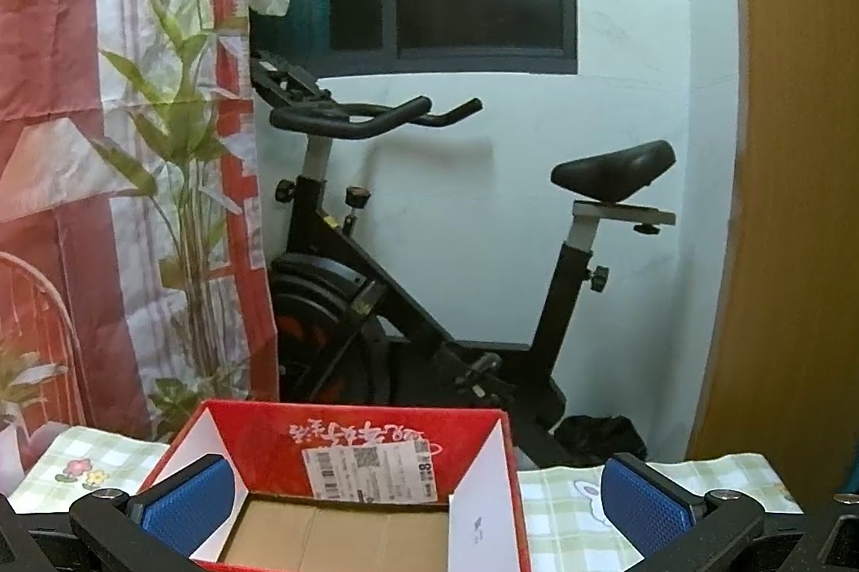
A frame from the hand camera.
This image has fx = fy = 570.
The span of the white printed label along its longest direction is 13.1 cm.
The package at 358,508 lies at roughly 58.2 cm from the camera.
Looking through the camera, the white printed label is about 56.3 cm away.
